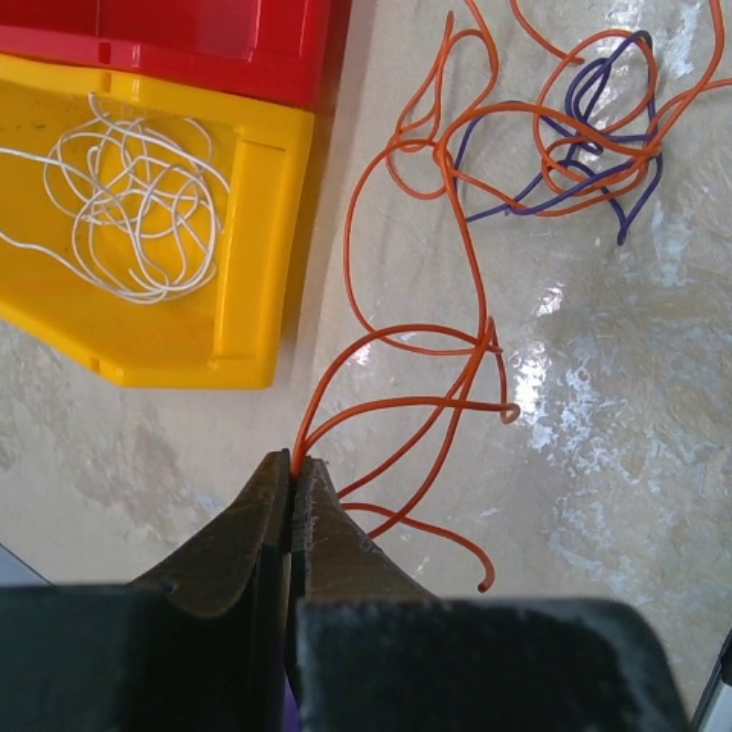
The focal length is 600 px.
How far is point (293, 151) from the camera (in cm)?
23.2
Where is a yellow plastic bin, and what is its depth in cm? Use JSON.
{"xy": [260, 160], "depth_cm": 23.0}
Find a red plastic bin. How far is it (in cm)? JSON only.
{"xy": [260, 49], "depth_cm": 21.5}
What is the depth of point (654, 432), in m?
0.21
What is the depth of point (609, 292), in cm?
20.9
